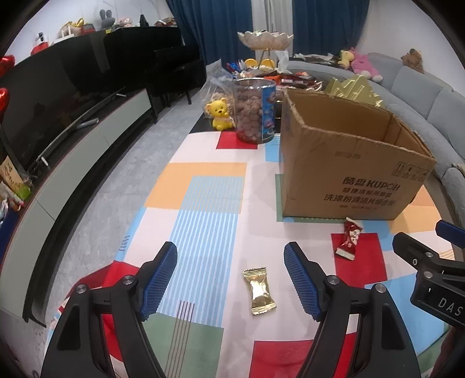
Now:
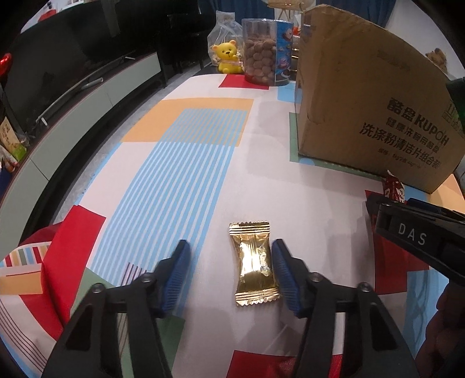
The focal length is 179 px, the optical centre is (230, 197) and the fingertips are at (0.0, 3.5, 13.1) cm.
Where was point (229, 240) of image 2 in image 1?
[243, 280]
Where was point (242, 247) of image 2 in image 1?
[251, 283]
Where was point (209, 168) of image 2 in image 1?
[223, 233]
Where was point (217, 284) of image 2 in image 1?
[240, 305]
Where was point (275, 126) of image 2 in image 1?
[266, 190]
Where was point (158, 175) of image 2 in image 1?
[187, 239]
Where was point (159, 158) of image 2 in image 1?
[184, 225]
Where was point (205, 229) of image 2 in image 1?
[228, 275]
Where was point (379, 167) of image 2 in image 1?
[342, 214]
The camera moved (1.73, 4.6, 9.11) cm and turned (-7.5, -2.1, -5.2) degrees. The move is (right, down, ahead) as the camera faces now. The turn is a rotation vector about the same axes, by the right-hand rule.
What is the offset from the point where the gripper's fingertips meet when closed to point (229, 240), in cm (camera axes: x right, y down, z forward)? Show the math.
Same point in image 1: (243, 280)
Lens distortion: small
Without the rotation = (243, 280) rotated by (7.5, 2.1, 5.2) degrees = (243, 254)
Parallax in x = 243 − 229 = 14 px
Pixels from centre = 243 − 230 = 13 px
Depth = (focal length × move right − pixels from centre × move ahead) / parallax = (179 × 1.73 − 13 × 9.11) / 14 = (309.67 − 118.43) / 14 = 191.24 / 14 = 13.7 cm
Right of the camera = (x − centre x) × depth / focal length = (229 − 230) × 13.7 / 179 = -0.1 cm
Down from the camera = (y − centre y) × depth / focal length = (240 − 197) × 13.7 / 179 = 3.3 cm
From the fingertips = (right, down, depth) − fingertips = (-0.1, 3.3, 13.7) − (0.0, 3.5, 13.1) = (-0.1, -0.2, 0.6) cm
Is that point where the fingertips would close? maybe
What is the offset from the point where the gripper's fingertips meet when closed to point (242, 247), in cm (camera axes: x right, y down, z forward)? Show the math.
Same point in image 1: (251, 283)
Lens distortion: too large to triangulate
Estimated depth ≈ 12.3 cm
Right of the camera = (x − centre x) × depth / focal length = (242 − 230) × 12.3 / 179 = 0.8 cm
Down from the camera = (y − centre y) × depth / focal length = (247 − 197) × 12.3 / 179 = 3.4 cm
From the fingertips = (right, down, depth) − fingertips = (0.8, 3.4, 12.3) − (0.0, 3.5, 13.1) = (0.8, -0.1, -0.8) cm
Is that point where the fingertips would close? yes
